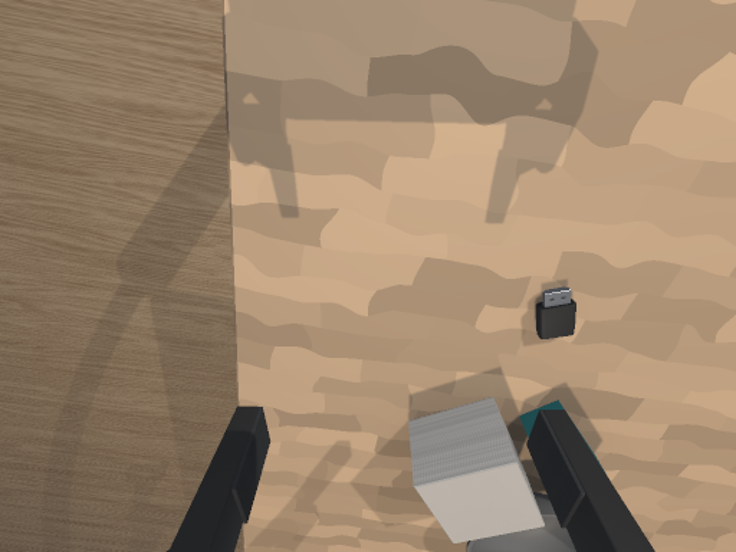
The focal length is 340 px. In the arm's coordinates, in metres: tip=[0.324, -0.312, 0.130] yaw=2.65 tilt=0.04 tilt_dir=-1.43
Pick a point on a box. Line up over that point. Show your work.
Box: at (472, 473)
Going straight down, the gripper lands at: (392, 293)
Gap right in the image ≈ 0.048 m
Gap up in the image ≈ -0.092 m
Image right, in the arm's axes = (cos(yaw), sin(yaw)) = (cos(2.65), sin(2.65)) = (-0.882, 0.472)
Image up, in the arm's axes = (-sin(yaw), cos(yaw)) = (-0.472, -0.882)
Move = gap right × image right + gap up × image up = 0.048 × (-0.882, 0.472) + (-0.092) × (-0.472, -0.882) = (0.001, 0.104) m
New position = tip + move = (0.324, -0.312) + (0.001, 0.104) = (0.325, -0.208) m
Distance to move = √(0.001² + 0.104²) = 0.104 m
Already lined up (within 0.02 m)? 0.104 ≥ 0.02, so no
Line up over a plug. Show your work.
Plug: at (555, 314)
Going straight down, the gripper lands at: (392, 293)
Gap right in the image ≈ 0.092 m
Gap up in the image ≈ -0.006 m
Image right, in the arm's axes = (cos(yaw), sin(yaw)) = (cos(2.65), sin(2.65)) = (-0.882, 0.472)
Image up, in the arm's axes = (-sin(yaw), cos(yaw)) = (-0.472, -0.882)
Move = gap right × image right + gap up × image up = 0.092 × (-0.882, 0.472) + (-0.006) × (-0.472, -0.882) = (-0.078, 0.049) m
New position = tip + move = (0.324, -0.312) + (-0.078, 0.049) = (0.246, -0.263) m
Distance to move = √((-0.078)² + 0.049²) = 0.092 m
Already lined up (within 0.02 m)? 0.092 ≥ 0.02, so no
